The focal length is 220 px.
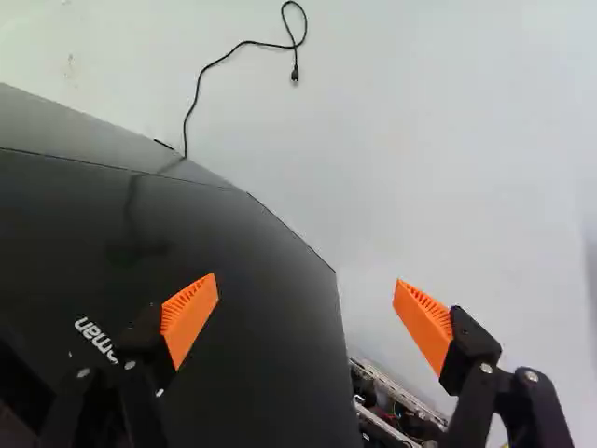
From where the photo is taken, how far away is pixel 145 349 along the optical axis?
106mm

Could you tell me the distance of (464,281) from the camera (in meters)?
0.849

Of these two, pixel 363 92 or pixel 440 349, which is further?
pixel 363 92

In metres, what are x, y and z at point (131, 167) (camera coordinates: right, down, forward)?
(-0.296, -0.113, 0.372)

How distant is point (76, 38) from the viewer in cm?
86.8

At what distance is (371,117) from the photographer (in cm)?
82.4

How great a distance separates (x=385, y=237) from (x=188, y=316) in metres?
0.810

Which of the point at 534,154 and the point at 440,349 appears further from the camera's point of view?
the point at 534,154

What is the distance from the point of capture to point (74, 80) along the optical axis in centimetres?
89.0

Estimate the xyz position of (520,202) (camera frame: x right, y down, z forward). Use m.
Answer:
(0.787, -0.122, 0.817)

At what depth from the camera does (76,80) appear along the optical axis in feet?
2.917

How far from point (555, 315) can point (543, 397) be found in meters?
1.151

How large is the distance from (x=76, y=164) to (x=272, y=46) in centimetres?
83.9

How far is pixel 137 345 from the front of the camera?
0.105m

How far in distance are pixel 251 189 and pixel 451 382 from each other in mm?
861

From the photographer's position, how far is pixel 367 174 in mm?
845

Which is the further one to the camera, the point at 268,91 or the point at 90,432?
the point at 268,91
